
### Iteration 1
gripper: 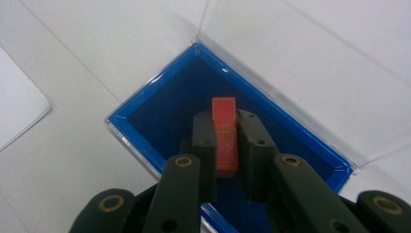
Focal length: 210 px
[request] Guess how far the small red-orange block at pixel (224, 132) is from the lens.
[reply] 94 millimetres
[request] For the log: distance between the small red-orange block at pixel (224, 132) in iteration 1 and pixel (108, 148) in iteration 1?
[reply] 90 millimetres
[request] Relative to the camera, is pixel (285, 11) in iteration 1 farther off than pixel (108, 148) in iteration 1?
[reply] Yep

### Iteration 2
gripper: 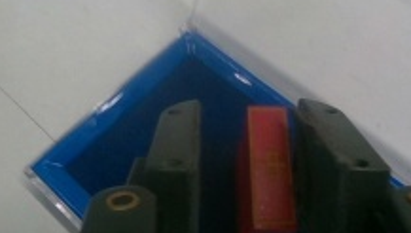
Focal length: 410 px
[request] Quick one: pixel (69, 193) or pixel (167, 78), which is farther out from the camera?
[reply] Pixel (167, 78)
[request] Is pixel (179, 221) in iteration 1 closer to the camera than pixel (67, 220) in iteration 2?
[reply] Yep
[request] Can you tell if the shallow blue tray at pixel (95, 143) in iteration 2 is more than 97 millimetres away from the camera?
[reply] Yep

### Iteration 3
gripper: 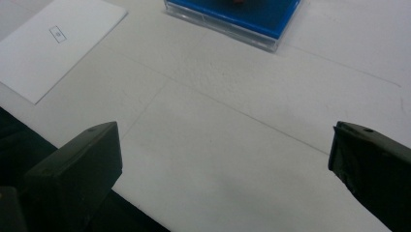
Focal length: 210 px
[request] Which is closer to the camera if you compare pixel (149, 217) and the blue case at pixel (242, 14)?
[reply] Pixel (149, 217)
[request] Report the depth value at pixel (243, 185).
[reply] 158 millimetres
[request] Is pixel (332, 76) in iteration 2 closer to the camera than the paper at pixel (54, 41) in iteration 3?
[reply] Yep
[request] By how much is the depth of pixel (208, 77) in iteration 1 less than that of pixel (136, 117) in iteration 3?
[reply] 44 millimetres
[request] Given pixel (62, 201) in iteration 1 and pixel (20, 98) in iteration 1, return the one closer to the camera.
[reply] Pixel (62, 201) in iteration 1
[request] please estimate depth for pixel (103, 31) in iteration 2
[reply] 192 millimetres
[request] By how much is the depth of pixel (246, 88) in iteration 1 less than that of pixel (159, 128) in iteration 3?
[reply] 41 millimetres
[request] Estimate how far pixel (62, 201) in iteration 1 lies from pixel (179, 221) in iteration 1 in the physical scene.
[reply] 122 millimetres
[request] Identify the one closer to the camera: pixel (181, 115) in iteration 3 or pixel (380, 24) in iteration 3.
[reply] Pixel (181, 115) in iteration 3
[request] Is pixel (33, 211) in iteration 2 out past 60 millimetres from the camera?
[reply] Yep
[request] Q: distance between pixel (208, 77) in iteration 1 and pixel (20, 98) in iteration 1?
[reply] 137 millimetres
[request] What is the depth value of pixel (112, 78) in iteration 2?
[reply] 180 millimetres
